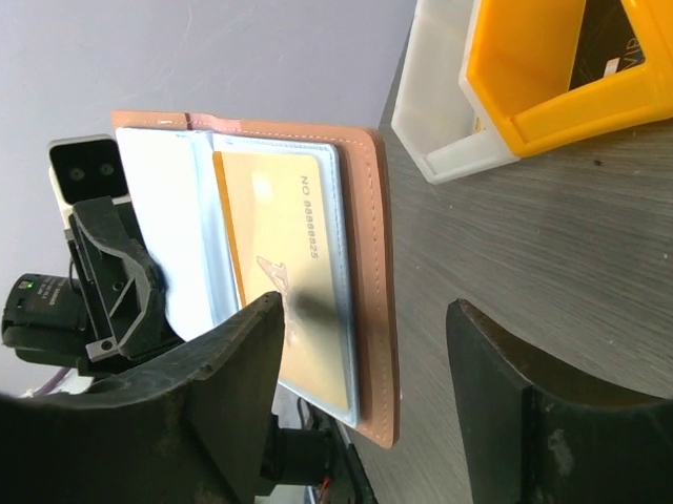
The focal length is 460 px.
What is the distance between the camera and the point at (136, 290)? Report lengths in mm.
About 252 mm.
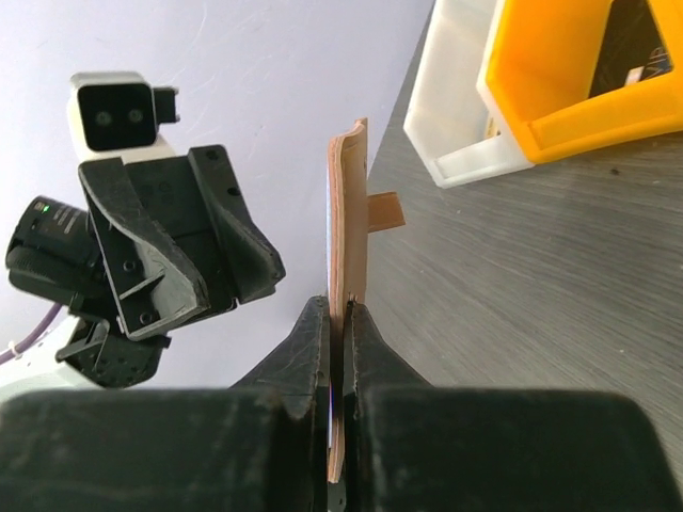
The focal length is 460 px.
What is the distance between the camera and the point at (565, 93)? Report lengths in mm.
About 304 mm.
